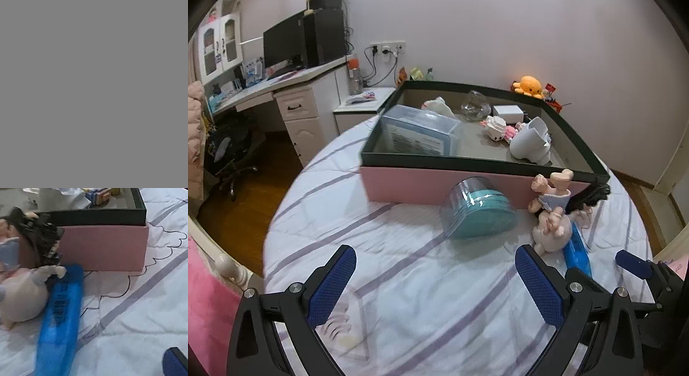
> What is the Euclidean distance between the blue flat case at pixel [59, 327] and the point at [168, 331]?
Roughly 7.7 cm.
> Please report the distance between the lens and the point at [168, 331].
Roughly 13.8 cm.
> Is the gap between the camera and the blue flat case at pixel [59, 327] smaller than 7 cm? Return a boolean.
False
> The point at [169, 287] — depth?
Roughly 16.3 cm.
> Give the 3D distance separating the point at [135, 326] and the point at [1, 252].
Roughly 10.7 cm.
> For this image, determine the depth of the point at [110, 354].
Roughly 13.0 cm.
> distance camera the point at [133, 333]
Roughly 13.9 cm.
